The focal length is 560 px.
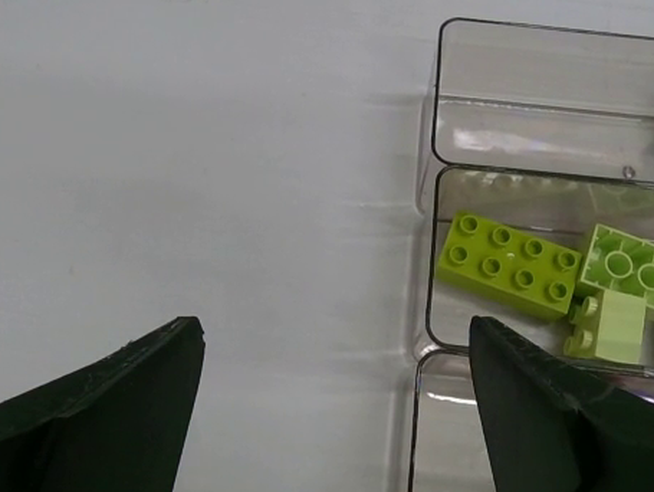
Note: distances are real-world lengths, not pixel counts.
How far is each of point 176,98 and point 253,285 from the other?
0.390ft

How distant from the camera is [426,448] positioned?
9.88 inches

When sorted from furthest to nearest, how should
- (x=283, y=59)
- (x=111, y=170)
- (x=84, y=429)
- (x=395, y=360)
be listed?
(x=283, y=59), (x=111, y=170), (x=395, y=360), (x=84, y=429)

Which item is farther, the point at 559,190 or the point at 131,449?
the point at 559,190

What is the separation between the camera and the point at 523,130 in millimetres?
305

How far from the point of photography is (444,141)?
0.304 m

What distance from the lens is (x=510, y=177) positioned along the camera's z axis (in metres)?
0.233

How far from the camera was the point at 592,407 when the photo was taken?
0.081 metres

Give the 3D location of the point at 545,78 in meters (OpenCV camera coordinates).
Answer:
(0.124, -0.095, 0.316)

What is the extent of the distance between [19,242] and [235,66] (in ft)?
0.488

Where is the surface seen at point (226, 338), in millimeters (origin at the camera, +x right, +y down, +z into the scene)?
(-48, 45, 273)

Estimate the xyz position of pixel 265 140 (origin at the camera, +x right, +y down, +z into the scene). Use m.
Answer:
(-0.033, -0.057, 0.309)

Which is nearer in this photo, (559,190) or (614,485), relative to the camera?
(614,485)

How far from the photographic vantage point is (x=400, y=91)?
0.317m

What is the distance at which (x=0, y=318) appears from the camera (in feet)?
0.922

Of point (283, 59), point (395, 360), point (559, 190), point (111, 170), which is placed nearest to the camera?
point (559, 190)

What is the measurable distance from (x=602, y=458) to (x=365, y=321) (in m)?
0.207

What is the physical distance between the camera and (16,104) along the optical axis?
32.4cm

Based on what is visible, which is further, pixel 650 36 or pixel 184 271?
pixel 650 36

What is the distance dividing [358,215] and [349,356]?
73 millimetres

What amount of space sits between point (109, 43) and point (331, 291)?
0.198 metres

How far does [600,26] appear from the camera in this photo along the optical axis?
0.328m

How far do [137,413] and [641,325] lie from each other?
0.211 m
